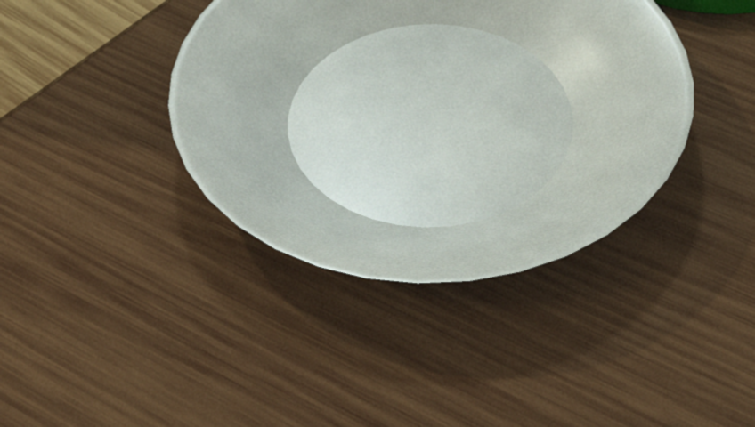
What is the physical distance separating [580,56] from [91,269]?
0.563 feet

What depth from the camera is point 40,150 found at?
1.492 feet

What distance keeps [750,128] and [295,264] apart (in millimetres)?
153

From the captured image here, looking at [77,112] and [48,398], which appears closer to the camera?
[48,398]

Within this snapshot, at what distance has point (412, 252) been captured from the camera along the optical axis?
0.40 meters

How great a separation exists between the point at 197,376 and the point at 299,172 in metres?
0.08

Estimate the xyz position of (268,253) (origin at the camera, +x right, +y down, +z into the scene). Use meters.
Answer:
(-0.033, 0.012, 0.423)

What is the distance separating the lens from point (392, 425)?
38.2 cm

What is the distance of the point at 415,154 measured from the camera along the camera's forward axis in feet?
1.45

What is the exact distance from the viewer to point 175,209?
0.44 metres

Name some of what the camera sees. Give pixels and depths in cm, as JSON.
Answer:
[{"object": "plate", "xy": [430, 127], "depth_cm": 45.0}]

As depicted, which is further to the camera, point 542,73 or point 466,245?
point 542,73

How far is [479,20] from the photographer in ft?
1.58

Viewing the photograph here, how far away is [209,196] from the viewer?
0.41 m

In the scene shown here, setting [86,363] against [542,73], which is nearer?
[86,363]

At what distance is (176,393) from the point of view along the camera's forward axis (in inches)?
15.40

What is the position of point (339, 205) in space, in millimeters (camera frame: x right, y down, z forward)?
(-12, -2, 429)

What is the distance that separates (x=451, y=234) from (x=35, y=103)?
152 mm
